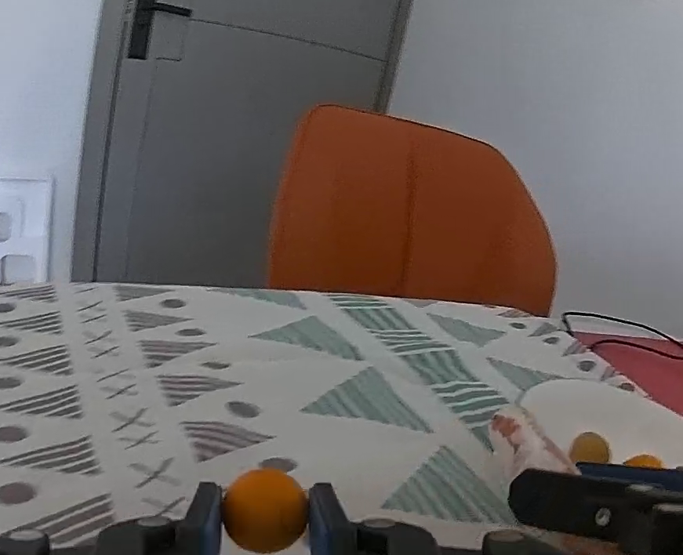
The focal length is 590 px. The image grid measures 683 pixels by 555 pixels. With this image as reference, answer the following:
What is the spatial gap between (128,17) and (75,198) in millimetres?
518

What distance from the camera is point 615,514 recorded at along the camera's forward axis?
0.424ft

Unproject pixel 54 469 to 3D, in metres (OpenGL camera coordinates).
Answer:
(-0.125, -0.082, -0.222)

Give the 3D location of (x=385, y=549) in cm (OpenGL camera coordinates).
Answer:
(0.9, -4.8, -9.6)

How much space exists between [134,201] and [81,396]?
4.501 ft

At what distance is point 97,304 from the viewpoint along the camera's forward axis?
0.385 m

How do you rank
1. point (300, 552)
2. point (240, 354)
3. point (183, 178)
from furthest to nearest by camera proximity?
point (183, 178), point (240, 354), point (300, 552)

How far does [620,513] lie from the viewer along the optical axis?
0.128m

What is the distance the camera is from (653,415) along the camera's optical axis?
14.43 inches

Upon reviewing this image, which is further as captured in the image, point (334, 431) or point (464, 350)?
point (464, 350)

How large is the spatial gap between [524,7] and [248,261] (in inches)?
42.75

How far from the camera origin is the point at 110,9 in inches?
52.27

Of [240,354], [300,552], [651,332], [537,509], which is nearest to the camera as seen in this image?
[537,509]

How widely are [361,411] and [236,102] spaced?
4.604 ft

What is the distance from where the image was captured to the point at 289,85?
1.634 meters

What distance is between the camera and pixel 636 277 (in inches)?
39.52

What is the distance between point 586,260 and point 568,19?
54.3 cm

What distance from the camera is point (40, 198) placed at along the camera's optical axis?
4.633 feet

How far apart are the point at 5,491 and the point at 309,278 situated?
50.5cm

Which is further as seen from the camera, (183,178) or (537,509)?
(183,178)

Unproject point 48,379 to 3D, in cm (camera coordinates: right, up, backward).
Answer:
(-16.0, -5.3, -28.7)

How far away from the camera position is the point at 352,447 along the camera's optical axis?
29.9 cm

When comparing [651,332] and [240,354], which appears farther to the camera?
[651,332]
